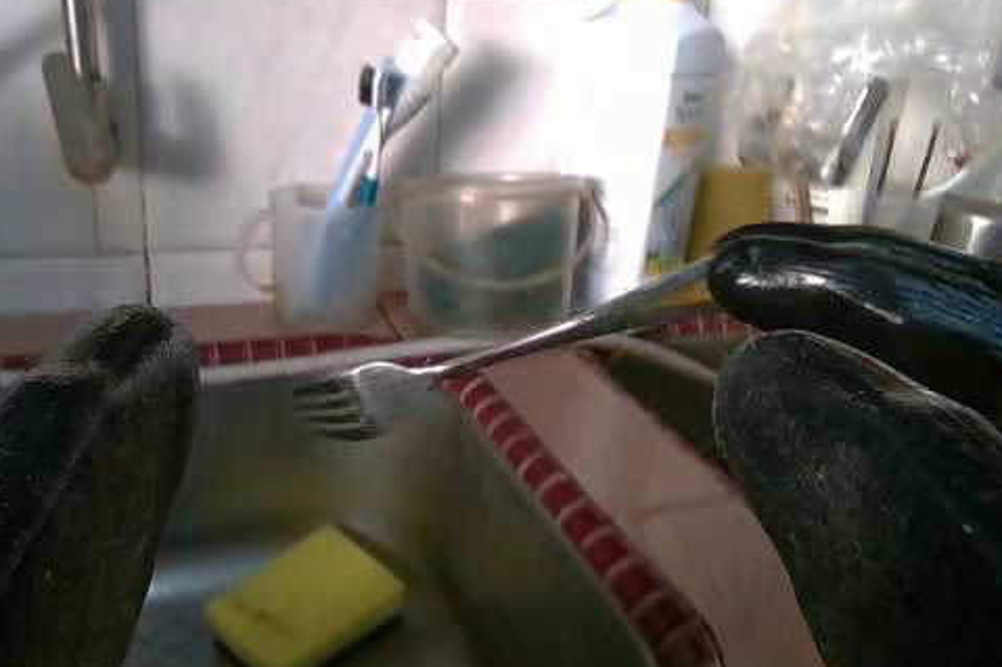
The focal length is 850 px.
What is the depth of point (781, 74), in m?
0.56
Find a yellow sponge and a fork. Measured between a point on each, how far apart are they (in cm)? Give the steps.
Yellow sponge: pixel (325, 592), depth ≈ 48.6 cm
Fork: pixel (325, 400), depth ≈ 49.6 cm
Offset across the image ≈ 11.0 cm
Depth offset = 49.6 - 48.6 = 1.0 cm
Distance = √(offset across the image² + depth offset²) = √(11.0² + 1.0²) = 11.0 cm
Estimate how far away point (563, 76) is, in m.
0.55
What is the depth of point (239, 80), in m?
0.52
